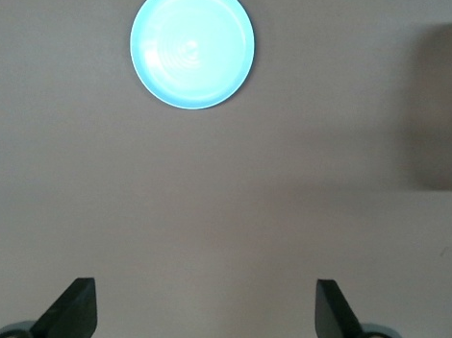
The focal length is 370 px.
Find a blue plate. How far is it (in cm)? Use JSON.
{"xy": [192, 35], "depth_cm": 55.7}
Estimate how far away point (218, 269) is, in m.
0.635
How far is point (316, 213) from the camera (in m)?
0.610
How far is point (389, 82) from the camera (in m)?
0.567
